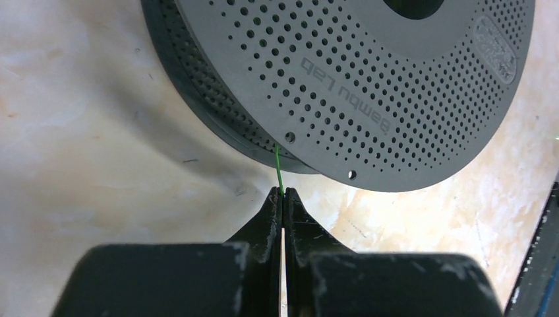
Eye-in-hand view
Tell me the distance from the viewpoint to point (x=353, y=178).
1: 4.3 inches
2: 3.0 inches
1
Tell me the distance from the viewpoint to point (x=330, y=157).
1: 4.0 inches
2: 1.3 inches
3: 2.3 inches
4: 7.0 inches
1
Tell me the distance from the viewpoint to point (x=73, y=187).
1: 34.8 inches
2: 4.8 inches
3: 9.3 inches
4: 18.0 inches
2
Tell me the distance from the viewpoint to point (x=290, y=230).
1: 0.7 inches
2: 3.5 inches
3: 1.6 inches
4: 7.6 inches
2
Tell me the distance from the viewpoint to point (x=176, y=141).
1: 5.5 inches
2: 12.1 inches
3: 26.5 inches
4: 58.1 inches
1
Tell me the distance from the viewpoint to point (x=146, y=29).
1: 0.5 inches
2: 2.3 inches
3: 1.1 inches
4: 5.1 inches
4
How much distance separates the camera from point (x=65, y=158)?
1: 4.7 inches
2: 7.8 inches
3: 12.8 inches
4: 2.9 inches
1
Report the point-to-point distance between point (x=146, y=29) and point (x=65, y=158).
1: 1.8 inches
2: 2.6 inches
2
